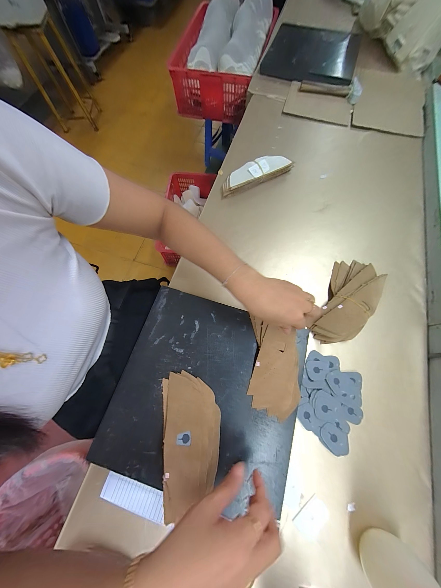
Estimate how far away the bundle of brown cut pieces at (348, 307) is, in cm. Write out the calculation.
Edges: (364, 263), (333, 343)
True size ≈ 17.1 cm
Apparent size = sqrt((364 - 333)^2 + (343 - 263)^2) = 86 px
Focal length ≈ 190 px
Distance = focal length * true size / apparent size = 190 * 17.1 / 86 = 37.8 cm
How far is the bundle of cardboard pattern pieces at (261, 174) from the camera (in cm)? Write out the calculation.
Edges: (222, 189), (291, 161)
True size ≈ 19.4 cm
Apparent size = sqrt((291 - 222)^2 + (189 - 161)^2) = 74 px
Distance = focal length * true size / apparent size = 190 * 19.4 / 74 = 49.8 cm
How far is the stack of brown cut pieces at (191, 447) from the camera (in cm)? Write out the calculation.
Edges: (172, 371), (173, 524)
True size ≈ 23.1 cm
Apparent size = sqrt((173 - 172)^2 + (524 - 371)^2) = 153 px
Distance = focal length * true size / apparent size = 190 * 23.1 / 153 = 28.7 cm
